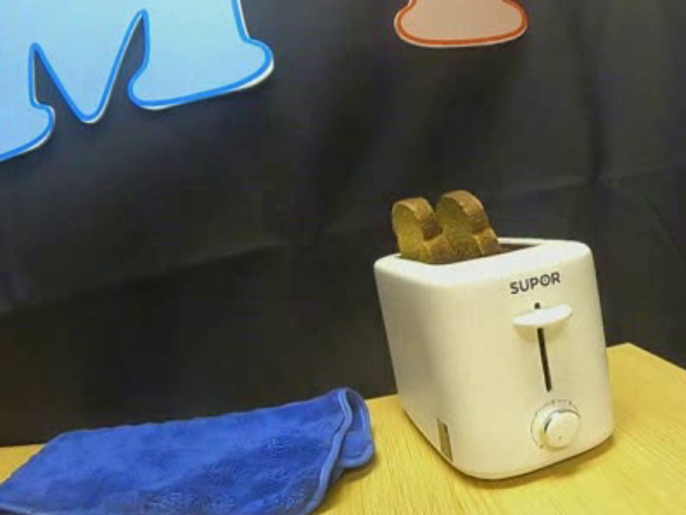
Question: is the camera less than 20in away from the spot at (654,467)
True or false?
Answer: True.

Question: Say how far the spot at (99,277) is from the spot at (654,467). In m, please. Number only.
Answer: 0.552

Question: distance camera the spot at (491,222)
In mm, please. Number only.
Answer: 599

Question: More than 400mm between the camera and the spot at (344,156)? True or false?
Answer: True.

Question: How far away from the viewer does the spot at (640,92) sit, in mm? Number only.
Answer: 559

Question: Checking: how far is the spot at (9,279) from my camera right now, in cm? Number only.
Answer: 55.1

